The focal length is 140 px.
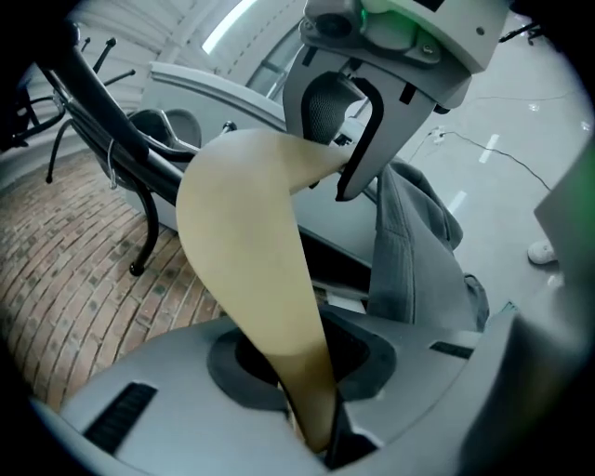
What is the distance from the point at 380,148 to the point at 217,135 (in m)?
0.43

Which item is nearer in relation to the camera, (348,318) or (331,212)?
(348,318)

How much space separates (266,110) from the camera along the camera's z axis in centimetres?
29.4

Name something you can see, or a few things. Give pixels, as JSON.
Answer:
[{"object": "hanger", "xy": [252, 243]}]

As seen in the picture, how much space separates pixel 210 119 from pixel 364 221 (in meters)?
0.59

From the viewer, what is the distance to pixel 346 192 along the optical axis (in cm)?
10.4

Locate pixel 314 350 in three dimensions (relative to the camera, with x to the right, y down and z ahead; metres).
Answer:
(0.009, 0.063, 0.064)

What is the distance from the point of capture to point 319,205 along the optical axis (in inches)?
17.42

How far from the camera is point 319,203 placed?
17.22 inches

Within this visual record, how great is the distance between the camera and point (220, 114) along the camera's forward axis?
0.28 meters

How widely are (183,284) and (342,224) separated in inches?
23.93

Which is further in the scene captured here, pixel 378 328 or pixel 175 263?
pixel 175 263

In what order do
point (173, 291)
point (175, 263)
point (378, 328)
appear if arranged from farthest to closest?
point (175, 263) → point (173, 291) → point (378, 328)

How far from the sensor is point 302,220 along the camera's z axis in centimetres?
46.4

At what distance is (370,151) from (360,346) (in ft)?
0.35

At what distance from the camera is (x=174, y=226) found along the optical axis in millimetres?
478

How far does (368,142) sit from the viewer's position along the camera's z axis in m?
0.07

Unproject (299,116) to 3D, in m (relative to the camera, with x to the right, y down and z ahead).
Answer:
(0.001, -0.088, 0.085)
